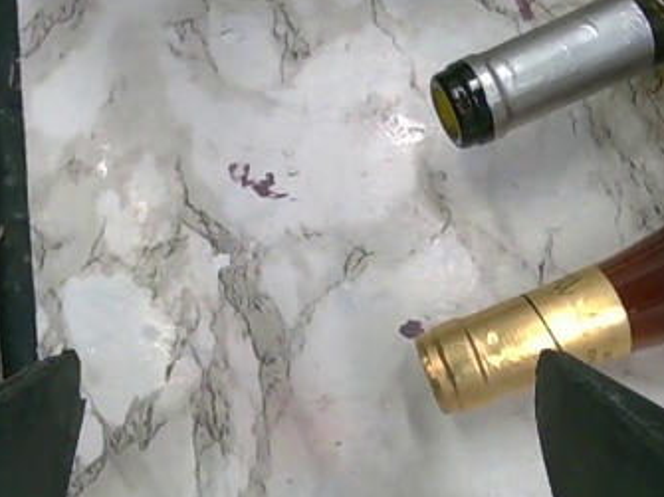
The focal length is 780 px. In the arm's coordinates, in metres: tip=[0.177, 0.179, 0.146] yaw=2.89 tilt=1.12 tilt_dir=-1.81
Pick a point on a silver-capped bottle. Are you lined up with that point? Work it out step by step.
Silver-capped bottle: pixel (548, 68)
Where the gripper would land if it went straight down: (331, 417)
Error right in the picture ≈ 0.072 m
Error up in the picture ≈ 0.104 m
Picture right, in the arm's axes = (cos(yaw), sin(yaw)) = (cos(2.89), sin(2.89)) = (-0.969, 0.249)
Picture up, in the arm's axes = (-sin(yaw), cos(yaw)) = (-0.249, -0.969)
Move = error right × picture right + error up × picture up = 0.072 × (-0.969, 0.249) + 0.104 × (-0.249, -0.969) = (-0.096, -0.083) m
Goal = tip + move = (0.177, 0.179) + (-0.096, -0.083) = (0.081, 0.096) m
Distance to move = √((-0.096)² + (-0.083)²) = 0.127 m
Lined up (within 0.02 m)? 0.127 ≥ 0.02, so no
